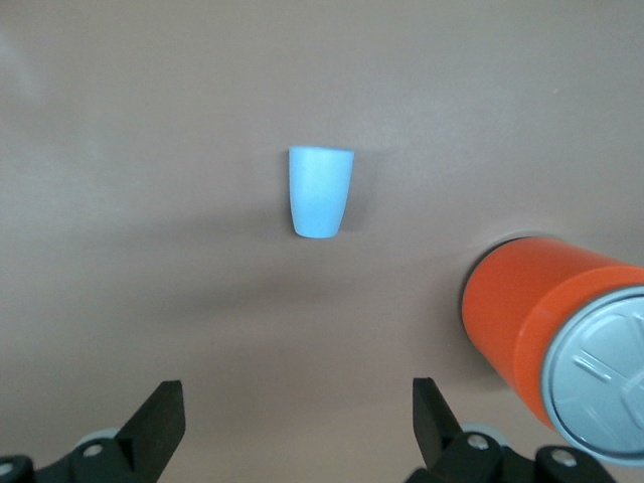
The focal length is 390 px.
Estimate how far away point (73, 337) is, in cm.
56.0
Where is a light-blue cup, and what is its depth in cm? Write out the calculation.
Pixel: (318, 170)
Endpoints: (312, 238), (322, 146)
Size in pixels = sqrt((322 - 312)**2 + (238 - 146)**2) = 93 px
True size ~ 11.0 cm
Depth = focal length * true size / size in pixels = 390 * 11.0 / 93 = 46.1 cm
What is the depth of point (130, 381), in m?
0.57
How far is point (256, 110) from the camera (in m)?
0.49
